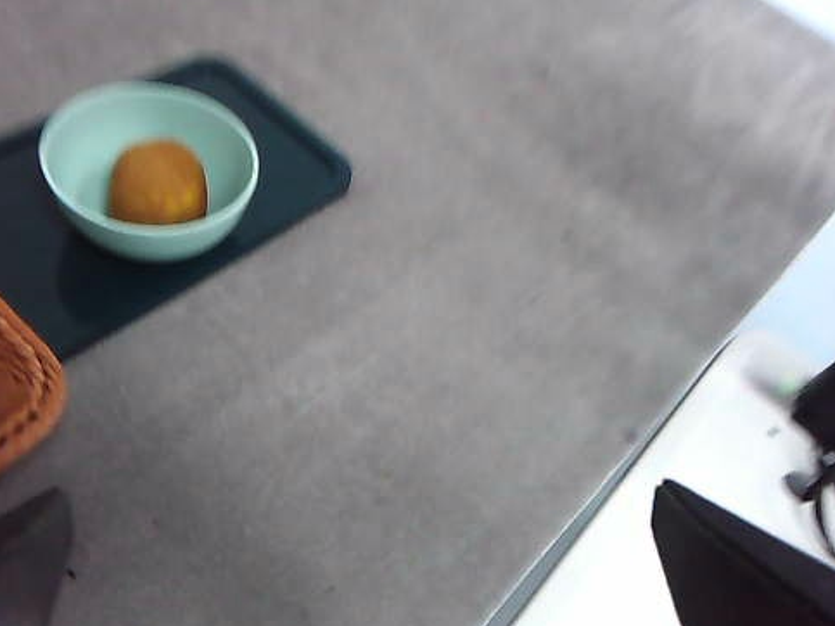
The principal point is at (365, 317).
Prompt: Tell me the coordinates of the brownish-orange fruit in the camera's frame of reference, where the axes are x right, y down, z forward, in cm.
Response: (-12.0, -7.8, 45.3)

